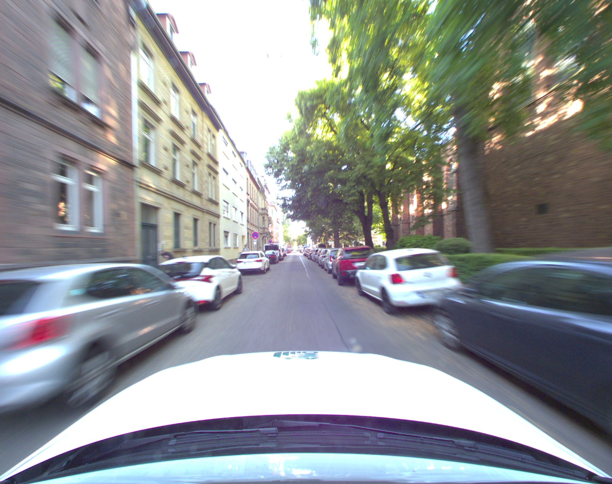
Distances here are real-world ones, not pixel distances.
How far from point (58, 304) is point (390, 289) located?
5817 millimetres

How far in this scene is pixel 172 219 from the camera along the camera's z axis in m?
13.8

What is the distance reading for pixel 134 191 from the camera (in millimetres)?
10282

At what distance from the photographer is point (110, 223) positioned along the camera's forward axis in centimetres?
882

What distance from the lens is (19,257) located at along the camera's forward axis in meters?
5.75

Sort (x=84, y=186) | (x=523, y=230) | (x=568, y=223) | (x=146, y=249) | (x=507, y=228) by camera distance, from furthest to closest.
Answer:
1. (x=507, y=228)
2. (x=523, y=230)
3. (x=568, y=223)
4. (x=146, y=249)
5. (x=84, y=186)

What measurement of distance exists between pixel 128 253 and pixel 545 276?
37.0 feet

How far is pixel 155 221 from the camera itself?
503 inches

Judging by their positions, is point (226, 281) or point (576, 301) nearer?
point (576, 301)

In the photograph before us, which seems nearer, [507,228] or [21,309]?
[21,309]

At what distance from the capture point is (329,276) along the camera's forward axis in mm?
14915

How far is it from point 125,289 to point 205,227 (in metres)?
16.1

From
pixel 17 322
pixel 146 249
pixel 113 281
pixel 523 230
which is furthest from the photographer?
pixel 523 230

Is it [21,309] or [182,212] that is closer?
[21,309]

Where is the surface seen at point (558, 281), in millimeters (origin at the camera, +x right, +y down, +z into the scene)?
(2256, 357, 2589)

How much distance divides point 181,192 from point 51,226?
8917 mm

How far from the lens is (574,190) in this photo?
45.3 feet

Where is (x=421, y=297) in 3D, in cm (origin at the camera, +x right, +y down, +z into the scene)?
(249, 119, 615)

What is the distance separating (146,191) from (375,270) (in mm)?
9981

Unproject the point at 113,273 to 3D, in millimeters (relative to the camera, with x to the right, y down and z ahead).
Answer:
(-2517, 406, 3432)

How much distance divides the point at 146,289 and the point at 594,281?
16.5 ft

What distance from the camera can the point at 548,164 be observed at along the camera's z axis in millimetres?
15155

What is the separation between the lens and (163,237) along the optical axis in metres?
12.9
